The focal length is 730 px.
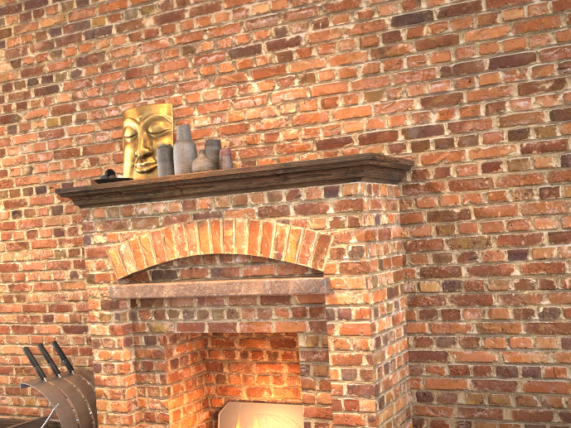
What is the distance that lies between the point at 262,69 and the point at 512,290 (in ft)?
6.41

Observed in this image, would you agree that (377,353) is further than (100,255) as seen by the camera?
No

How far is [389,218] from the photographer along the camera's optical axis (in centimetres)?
392

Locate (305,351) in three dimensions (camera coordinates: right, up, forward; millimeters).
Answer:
(105, -729, 3854)

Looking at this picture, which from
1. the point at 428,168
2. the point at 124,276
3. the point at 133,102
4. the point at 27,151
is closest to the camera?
the point at 428,168

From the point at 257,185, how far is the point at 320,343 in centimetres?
89

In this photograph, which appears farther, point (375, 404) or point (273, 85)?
point (273, 85)

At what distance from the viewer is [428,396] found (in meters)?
3.99

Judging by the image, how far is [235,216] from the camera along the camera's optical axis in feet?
12.9

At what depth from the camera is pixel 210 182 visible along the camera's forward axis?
394 cm

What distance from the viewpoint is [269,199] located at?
151 inches

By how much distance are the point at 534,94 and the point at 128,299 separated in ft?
8.35

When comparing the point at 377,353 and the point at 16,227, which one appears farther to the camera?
the point at 16,227

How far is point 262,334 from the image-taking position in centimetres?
445

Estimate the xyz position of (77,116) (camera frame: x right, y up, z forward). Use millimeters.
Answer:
(-1425, 666, 5157)

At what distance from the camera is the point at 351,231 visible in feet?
11.9

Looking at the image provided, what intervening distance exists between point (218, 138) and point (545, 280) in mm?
2131

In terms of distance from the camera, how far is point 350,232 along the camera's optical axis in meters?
3.63

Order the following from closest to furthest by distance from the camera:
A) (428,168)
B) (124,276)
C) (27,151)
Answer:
(428,168)
(124,276)
(27,151)

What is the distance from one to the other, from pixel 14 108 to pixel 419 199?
3.11m

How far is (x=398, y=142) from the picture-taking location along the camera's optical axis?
4079 millimetres

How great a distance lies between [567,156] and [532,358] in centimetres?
104

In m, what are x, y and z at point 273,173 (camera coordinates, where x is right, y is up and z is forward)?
(-0.06, 0.20, 3.74)
